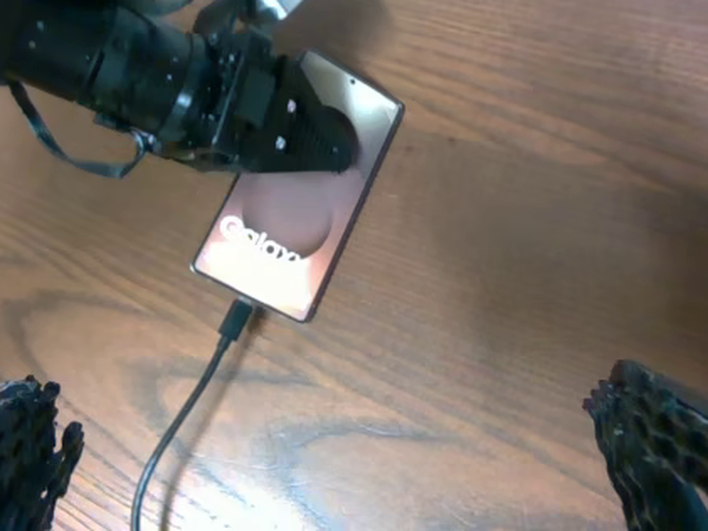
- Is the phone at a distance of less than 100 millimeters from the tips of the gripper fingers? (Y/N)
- N
